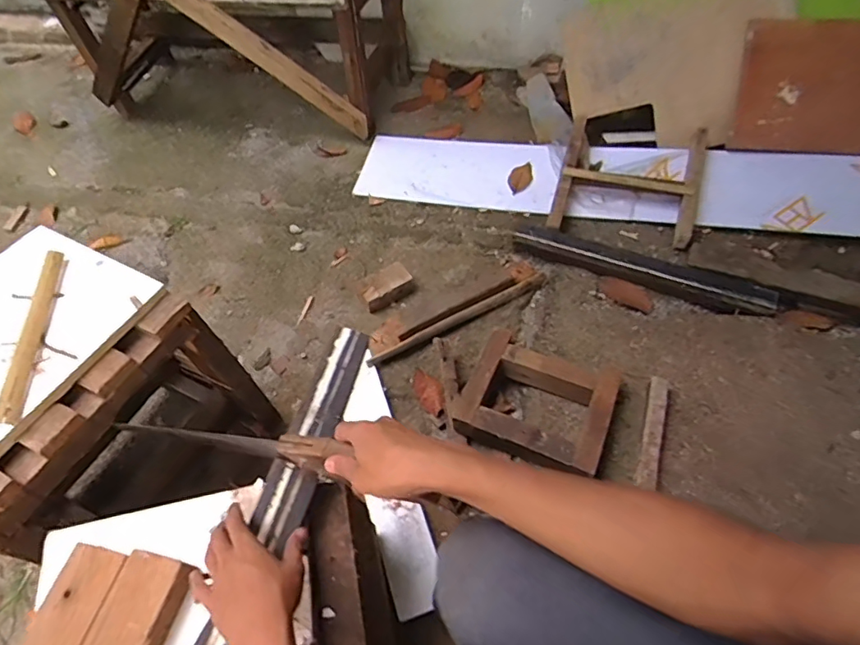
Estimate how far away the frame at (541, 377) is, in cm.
96.0
